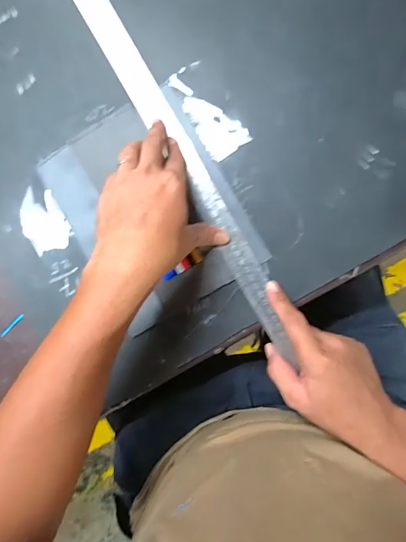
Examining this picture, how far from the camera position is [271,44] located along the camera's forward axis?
38.8cm

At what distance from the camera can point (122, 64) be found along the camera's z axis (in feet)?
1.31

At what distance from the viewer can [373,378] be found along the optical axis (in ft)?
1.16

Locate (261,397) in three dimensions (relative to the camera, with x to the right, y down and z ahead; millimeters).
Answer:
(76, 162, 476)

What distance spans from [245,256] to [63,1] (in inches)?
13.48

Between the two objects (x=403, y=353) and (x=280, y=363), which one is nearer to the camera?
(x=280, y=363)

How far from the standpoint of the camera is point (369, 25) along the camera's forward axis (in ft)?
1.21

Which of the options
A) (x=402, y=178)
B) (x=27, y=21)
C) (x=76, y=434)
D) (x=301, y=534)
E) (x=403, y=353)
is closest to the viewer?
(x=301, y=534)

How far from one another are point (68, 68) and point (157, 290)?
26.5 centimetres

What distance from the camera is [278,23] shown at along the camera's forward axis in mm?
389

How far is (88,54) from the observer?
409 millimetres

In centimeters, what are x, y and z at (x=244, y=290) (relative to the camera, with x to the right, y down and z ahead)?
(4.5, 2.1, 39.5)

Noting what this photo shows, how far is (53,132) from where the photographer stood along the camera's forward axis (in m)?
0.41

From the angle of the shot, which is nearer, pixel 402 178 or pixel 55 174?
pixel 402 178

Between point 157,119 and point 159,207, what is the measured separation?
0.472 feet

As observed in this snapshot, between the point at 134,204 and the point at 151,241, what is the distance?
39mm

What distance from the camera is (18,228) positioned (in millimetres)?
429

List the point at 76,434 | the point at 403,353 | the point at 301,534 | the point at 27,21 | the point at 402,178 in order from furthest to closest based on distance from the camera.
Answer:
the point at 403,353
the point at 27,21
the point at 402,178
the point at 76,434
the point at 301,534

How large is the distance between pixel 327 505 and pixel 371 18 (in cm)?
45.3

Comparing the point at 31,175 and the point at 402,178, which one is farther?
the point at 31,175

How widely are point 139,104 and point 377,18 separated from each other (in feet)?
0.84

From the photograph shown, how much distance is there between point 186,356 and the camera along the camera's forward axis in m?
0.41

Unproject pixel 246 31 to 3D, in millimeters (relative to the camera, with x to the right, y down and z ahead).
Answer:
(47, -255, 392)
